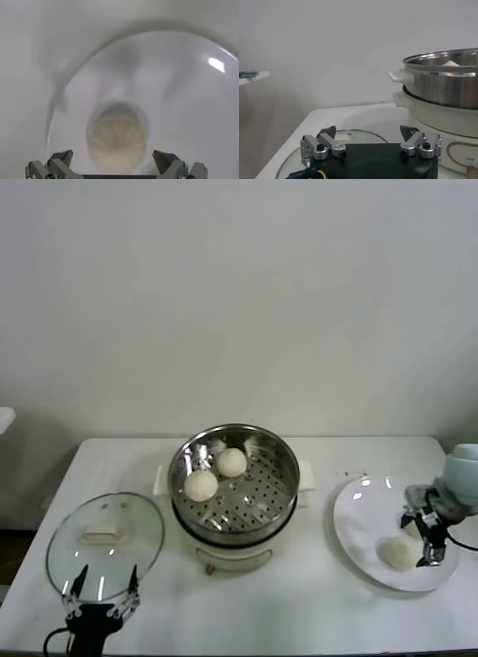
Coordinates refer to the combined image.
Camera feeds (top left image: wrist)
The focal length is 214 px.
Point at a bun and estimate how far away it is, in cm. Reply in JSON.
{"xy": [117, 136], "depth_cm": 30.0}
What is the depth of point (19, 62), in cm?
29.1
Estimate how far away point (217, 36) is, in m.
0.305
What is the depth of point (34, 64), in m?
0.292
